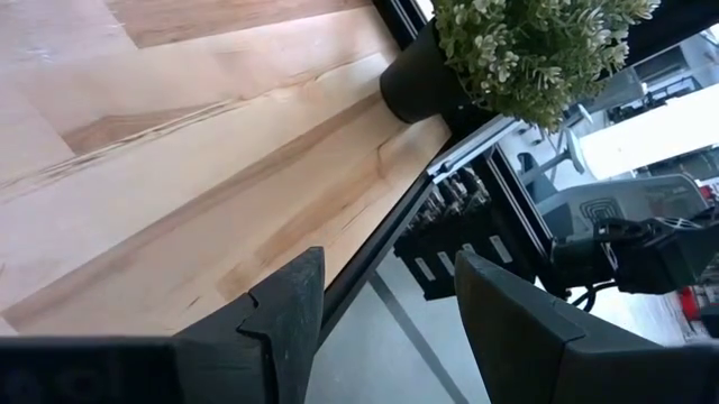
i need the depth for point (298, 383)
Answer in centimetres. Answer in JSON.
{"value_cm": 7.8}
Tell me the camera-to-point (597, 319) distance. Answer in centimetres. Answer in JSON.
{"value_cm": 6.7}
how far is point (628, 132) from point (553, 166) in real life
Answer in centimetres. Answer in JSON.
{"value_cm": 357.0}
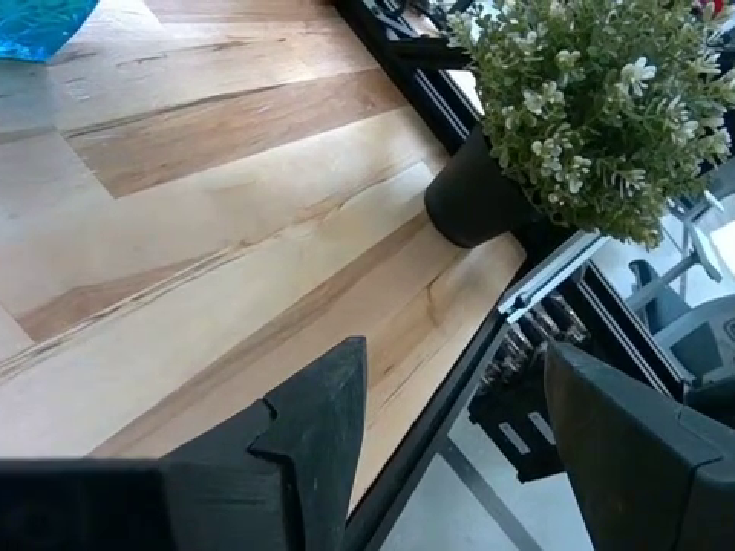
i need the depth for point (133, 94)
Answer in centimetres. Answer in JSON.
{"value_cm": 28.0}
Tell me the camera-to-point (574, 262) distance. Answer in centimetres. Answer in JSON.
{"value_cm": 39.5}
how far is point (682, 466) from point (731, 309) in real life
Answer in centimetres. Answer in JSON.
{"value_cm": 186.4}
